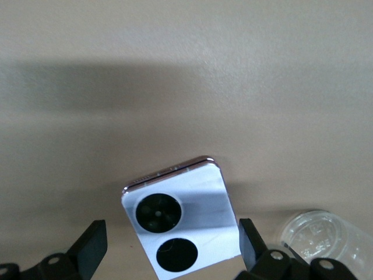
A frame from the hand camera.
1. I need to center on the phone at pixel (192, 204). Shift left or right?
I'd say right.
